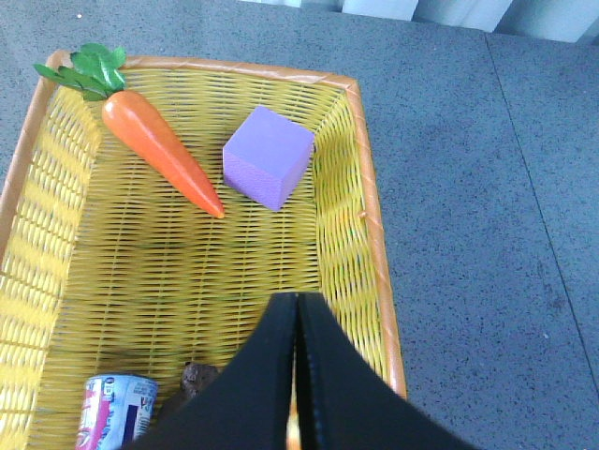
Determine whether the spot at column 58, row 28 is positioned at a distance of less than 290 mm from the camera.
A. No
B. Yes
A

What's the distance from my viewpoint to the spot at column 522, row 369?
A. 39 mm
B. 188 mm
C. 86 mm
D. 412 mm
D

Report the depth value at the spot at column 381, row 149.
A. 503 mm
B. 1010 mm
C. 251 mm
A

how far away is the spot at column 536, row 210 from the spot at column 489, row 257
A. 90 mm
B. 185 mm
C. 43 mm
A

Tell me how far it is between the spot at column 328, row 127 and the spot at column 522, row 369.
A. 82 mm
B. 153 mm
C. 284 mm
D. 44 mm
C

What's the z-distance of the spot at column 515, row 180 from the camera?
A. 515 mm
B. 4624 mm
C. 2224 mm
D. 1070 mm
A

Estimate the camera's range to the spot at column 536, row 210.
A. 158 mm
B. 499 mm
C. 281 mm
B

